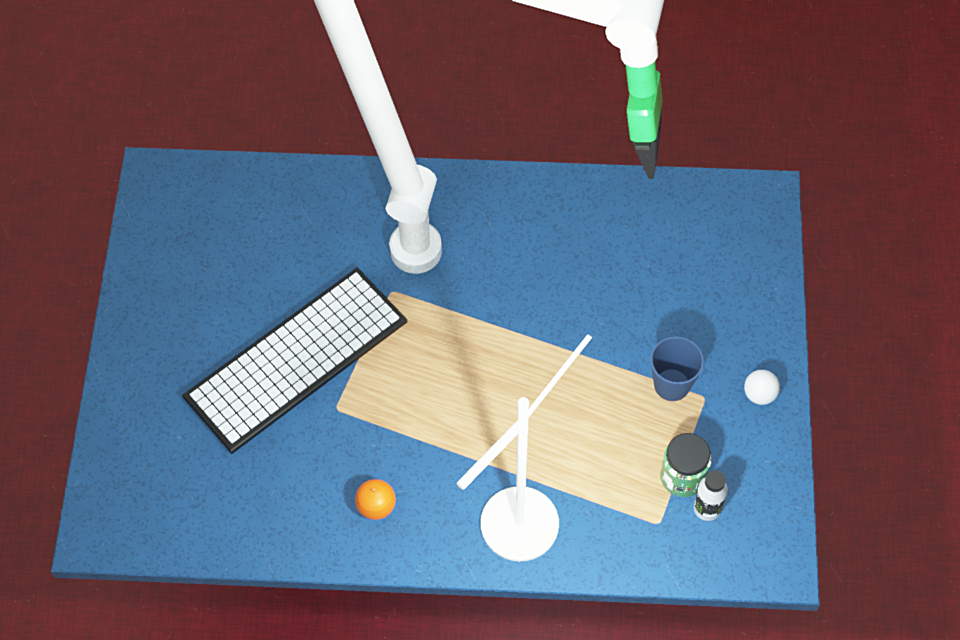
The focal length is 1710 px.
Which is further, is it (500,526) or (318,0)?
(500,526)

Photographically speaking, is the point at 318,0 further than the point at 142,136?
No

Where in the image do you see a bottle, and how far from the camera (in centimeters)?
(710, 496), 255.5 centimeters

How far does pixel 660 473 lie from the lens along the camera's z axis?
2650 millimetres

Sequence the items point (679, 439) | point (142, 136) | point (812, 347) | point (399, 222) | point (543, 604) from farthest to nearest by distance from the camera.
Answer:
point (142, 136), point (812, 347), point (543, 604), point (399, 222), point (679, 439)

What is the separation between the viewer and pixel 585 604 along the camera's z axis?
321.7cm

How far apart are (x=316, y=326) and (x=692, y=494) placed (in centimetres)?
66.1

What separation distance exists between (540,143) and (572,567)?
1.346 metres

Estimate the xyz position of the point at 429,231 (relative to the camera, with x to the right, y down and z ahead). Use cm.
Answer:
(-8.3, -14.5, 280.0)

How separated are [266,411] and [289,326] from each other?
0.153m

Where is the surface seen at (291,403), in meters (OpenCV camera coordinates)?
(-0.299, 0.132, 2.713)

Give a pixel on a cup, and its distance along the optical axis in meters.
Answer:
(675, 367), 2.741 meters

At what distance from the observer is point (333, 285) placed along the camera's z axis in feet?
9.232

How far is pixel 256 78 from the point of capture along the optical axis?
379.7 centimetres

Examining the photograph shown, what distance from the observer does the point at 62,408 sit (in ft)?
11.219

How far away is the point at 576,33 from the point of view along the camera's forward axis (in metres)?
3.848

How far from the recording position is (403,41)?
3842 millimetres

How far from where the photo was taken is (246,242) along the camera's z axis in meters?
2.871

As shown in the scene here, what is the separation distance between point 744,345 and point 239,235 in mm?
858
